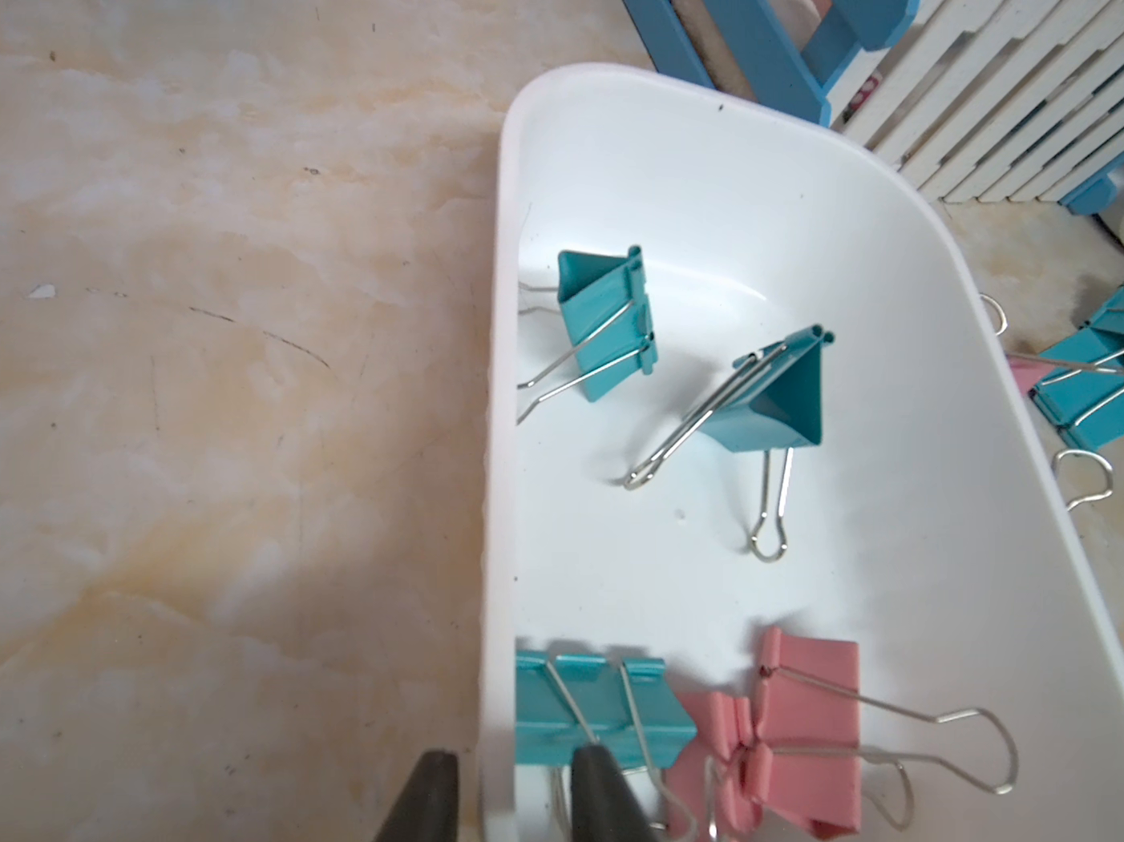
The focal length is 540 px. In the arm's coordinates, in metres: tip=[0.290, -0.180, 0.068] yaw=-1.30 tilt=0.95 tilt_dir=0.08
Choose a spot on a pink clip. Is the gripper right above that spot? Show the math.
Pink clip: pixel (808, 786)
Spot straight below the gripper: (504, 779)
Gap right in the image ~ 0.095 m
Gap up in the image ~ -0.003 m
Image right, in the arm's axes = (cos(yaw), sin(yaw)) = (cos(-1.30), sin(-1.30)) = (0.267, -0.964)
Image up, in the arm's axes = (-sin(yaw), cos(yaw)) = (0.964, 0.267)
Move = gap right * image right + gap up * image up = 0.095 * (0.267, -0.964) + (-0.003) * (0.964, 0.267) = (0.022, -0.092) m
Goal = tip + move = (0.290, -0.180) + (0.022, -0.092) = (0.312, -0.272) m
Length of the move = sqrt(0.022**2 + (-0.092)**2) = 0.095 m
Lined up (within 0.02 m)? 0.095 >= 0.02, so no
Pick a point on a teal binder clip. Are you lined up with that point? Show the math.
Teal binder clip: pixel (605, 305)
Spot straight below the gripper: (504, 779)
Gap right in the image ~ 0.036 m
Gap up in the image ~ 0.120 m
Image right, in the arm's axes = (cos(yaw), sin(yaw)) = (cos(-1.30), sin(-1.30)) = (0.267, -0.964)
Image up, in the arm's axes = (-sin(yaw), cos(yaw)) = (0.964, 0.267)
Move = gap right * image right + gap up * image up = 0.036 * (0.267, -0.964) + 0.120 * (0.964, 0.267) = (0.125, -0.003) m
Goal = tip + move = (0.290, -0.180) + (0.125, -0.003) = (0.415, -0.183) m
Length of the move = sqrt(0.125**2 + (-0.003)**2) = 0.125 m
Lined up (within 0.02 m)? 0.125 >= 0.02, so no
